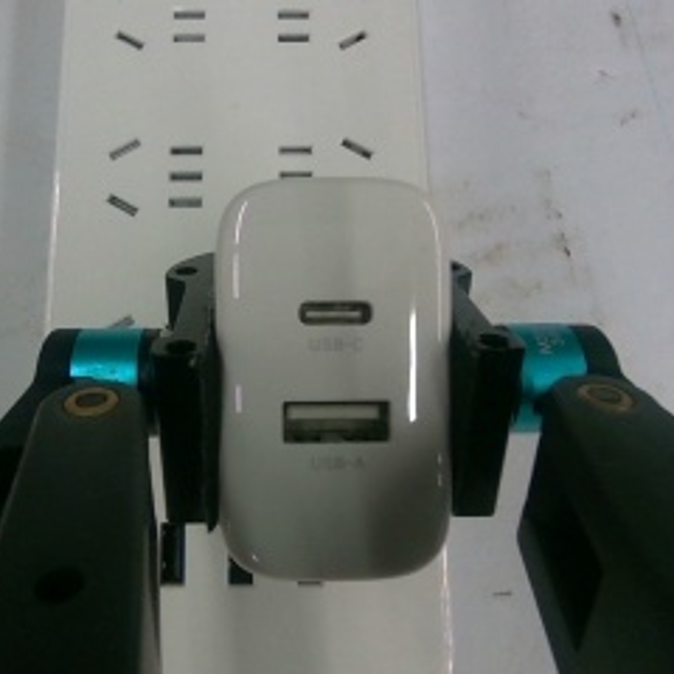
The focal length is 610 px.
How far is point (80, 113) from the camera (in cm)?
14.2
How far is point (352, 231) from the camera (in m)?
0.092
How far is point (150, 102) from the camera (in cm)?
14.3
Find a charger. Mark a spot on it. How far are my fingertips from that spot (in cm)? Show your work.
Where the fingertips would meet: pixel (311, 371), depth ≈ 11.2 cm
Charger: pixel (332, 287), depth ≈ 9.1 cm
Forward = object depth - fingertip depth = 9.1 - 11.2 = -2.1 cm
Right of the fingertips ≈ 0.1 cm
Down from the fingertips ≈ -1.4 cm
Straight-line distance = √(forward² + right² + down²) = √((-2.1)² + 0.1² + (-1.4)²) = 2.5 cm
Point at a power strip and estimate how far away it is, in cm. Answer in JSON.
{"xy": [228, 94], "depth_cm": 14.3}
